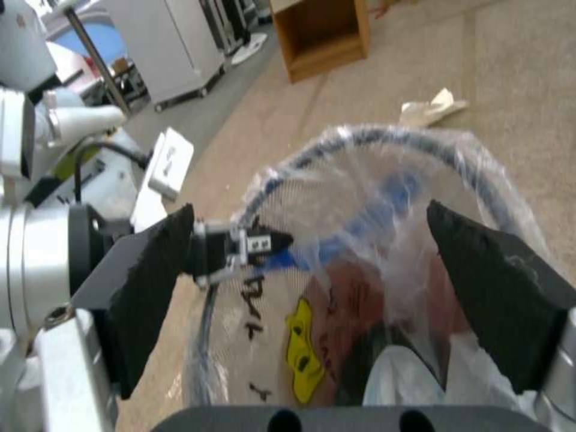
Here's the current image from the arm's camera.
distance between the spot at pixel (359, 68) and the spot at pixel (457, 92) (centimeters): 48
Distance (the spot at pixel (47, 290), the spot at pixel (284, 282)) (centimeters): 20
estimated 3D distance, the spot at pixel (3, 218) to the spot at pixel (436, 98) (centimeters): 96
